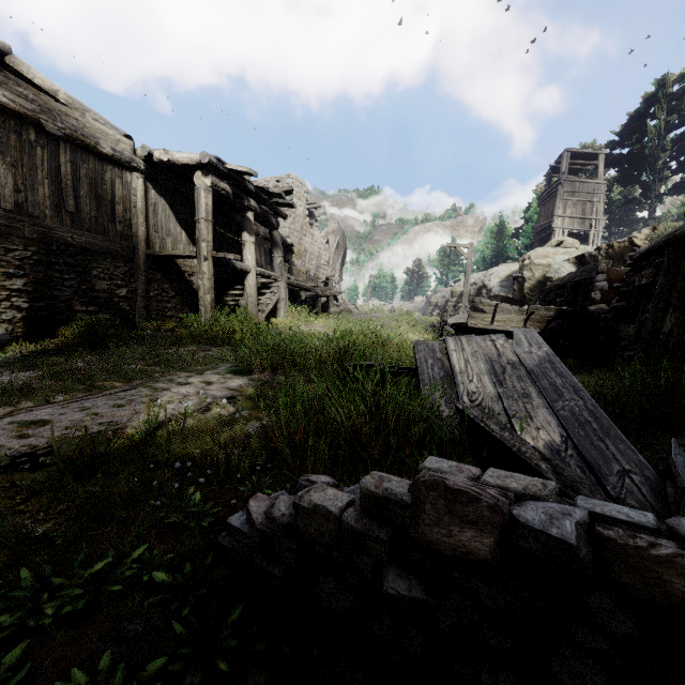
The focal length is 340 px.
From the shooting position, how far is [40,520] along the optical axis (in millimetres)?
1881

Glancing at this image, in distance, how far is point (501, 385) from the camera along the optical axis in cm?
341

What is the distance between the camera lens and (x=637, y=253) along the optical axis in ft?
24.8

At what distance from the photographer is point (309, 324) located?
12.5 meters

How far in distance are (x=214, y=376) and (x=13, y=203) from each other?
6105 mm

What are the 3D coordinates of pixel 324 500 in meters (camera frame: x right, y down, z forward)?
(-0.07, 0.64, 1.40)

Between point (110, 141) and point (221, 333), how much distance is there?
6.29 meters

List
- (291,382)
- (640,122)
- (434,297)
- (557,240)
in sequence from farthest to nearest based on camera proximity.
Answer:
(434,297), (640,122), (557,240), (291,382)

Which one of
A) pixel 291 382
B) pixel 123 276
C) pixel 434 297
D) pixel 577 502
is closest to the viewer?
pixel 577 502

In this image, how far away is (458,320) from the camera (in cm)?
1017

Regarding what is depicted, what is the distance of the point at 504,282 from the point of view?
2350cm

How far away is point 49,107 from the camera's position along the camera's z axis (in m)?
7.55

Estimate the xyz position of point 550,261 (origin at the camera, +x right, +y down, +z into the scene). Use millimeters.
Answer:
(11976, -4649, 19703)

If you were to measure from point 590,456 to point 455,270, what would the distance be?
195 feet

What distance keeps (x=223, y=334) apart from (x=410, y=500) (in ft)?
24.4

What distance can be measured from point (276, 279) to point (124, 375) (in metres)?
9.26

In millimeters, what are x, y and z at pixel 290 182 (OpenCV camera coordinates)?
(-3934, -12125, 25953)

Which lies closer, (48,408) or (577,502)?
(577,502)

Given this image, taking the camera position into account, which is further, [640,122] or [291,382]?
[640,122]

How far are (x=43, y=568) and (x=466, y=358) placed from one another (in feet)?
12.4

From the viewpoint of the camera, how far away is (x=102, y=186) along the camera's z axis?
8.85m

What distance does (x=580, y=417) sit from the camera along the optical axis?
287 centimetres

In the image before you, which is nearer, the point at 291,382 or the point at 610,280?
the point at 291,382
